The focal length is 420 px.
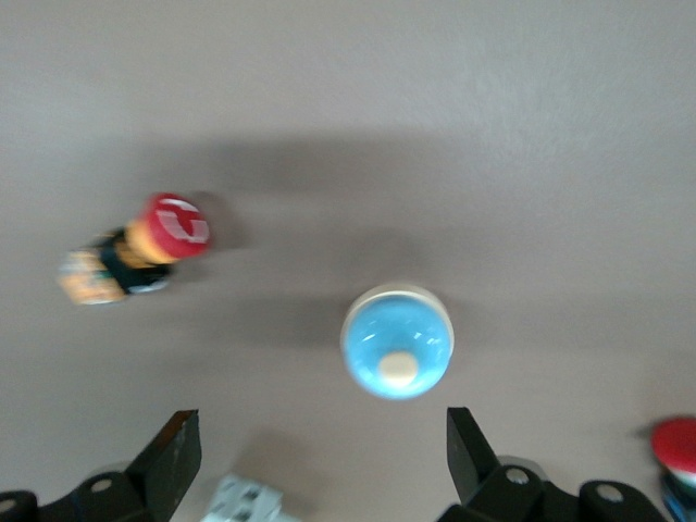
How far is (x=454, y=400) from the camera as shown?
0.866 feet

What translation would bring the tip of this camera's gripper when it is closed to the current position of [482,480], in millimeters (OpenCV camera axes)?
(46, -2, -53)

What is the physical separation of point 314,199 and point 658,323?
206mm

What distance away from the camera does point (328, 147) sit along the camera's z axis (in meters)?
0.227

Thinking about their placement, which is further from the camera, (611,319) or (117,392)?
(117,392)

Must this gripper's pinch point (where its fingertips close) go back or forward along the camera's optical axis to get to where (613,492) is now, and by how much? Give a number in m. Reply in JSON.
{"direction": "back", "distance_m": 0.070}

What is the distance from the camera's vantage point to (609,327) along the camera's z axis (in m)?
0.239

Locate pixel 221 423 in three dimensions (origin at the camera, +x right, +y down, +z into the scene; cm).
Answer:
(-8.9, 11.1, 28.8)

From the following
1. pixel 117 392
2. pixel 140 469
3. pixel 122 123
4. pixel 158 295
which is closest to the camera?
pixel 140 469

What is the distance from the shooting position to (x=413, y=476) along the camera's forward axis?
0.285 meters

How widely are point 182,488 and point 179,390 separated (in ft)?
0.538

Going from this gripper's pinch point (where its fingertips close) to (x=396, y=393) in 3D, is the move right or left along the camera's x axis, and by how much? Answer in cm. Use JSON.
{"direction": "right", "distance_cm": 3.5}

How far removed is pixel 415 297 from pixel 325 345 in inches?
2.68

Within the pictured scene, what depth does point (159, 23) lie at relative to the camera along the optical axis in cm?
21.7

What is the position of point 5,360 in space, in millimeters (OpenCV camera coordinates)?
(-242, 69, 292)

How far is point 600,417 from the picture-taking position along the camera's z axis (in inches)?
10.09

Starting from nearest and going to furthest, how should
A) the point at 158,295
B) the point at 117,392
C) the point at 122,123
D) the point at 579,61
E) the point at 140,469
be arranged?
the point at 140,469 → the point at 579,61 → the point at 122,123 → the point at 158,295 → the point at 117,392

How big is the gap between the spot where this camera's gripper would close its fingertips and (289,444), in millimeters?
143

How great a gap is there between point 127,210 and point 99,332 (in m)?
0.089

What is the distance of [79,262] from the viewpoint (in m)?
0.232

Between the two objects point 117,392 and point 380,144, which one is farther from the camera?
point 117,392

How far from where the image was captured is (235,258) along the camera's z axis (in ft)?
0.825

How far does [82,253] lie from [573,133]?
270mm

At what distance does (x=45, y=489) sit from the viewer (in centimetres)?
32.5

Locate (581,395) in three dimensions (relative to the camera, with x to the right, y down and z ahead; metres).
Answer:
(0.140, 0.081, 0.253)

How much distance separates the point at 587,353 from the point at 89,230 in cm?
30.8
